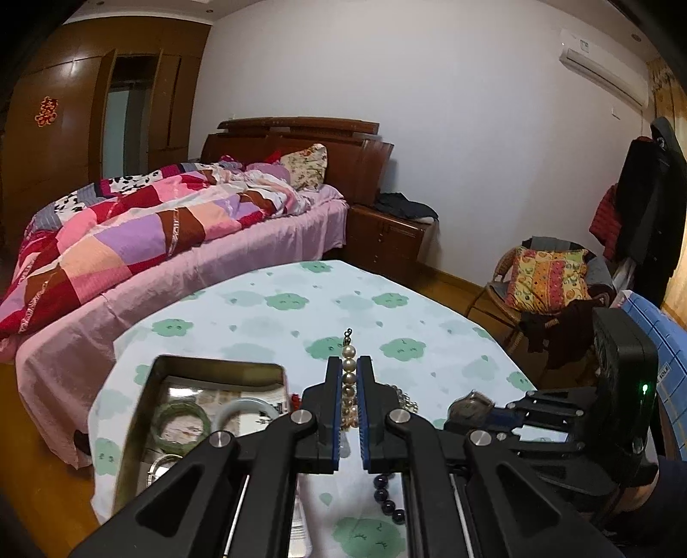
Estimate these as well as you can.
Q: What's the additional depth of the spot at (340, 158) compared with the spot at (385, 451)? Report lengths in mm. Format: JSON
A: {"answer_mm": 1622}
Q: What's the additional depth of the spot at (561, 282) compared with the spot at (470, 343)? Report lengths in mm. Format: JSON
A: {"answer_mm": 458}
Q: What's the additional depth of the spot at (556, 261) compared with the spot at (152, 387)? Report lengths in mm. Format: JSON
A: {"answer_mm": 734}
